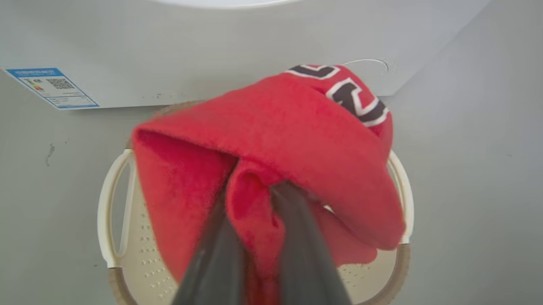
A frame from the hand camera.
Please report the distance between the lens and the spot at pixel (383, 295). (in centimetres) 24.3 cm
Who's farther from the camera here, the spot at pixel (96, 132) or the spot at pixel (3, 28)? the spot at pixel (96, 132)
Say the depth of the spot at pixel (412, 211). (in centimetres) 26.2 cm
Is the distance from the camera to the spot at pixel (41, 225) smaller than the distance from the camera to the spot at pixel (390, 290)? no
